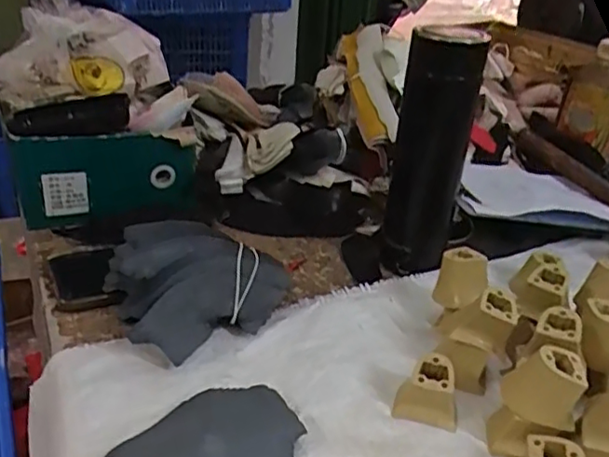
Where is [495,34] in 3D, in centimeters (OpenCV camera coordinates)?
(31.2, -31.5, 100.2)

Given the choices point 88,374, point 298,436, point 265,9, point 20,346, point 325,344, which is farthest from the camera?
point 265,9

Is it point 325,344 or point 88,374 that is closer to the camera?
point 88,374

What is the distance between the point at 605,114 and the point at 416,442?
21.01 inches

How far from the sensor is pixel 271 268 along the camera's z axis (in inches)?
20.00

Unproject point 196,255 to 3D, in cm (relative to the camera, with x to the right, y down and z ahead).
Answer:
(-8.4, 2.1, 47.7)

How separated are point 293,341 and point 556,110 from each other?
1.739ft

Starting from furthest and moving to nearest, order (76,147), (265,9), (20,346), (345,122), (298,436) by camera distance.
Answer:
(265,9) → (20,346) → (345,122) → (76,147) → (298,436)

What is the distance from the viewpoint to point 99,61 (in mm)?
694

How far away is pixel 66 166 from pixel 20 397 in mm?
589

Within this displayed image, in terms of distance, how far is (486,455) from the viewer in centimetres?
41.3

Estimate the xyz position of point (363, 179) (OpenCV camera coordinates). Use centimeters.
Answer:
(7.1, -5.8, 73.3)

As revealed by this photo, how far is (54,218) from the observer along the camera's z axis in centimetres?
61.8

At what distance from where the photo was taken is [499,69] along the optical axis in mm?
838

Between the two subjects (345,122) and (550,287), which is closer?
(550,287)

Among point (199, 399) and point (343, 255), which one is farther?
point (343, 255)

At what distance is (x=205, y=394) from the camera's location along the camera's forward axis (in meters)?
0.416

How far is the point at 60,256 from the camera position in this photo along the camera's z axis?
0.589m

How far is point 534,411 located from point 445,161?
9.55 inches

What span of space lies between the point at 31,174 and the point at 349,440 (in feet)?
1.397

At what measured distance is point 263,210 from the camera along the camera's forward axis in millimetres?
668

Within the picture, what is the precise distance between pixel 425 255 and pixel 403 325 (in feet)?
0.336

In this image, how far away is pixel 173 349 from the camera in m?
0.447
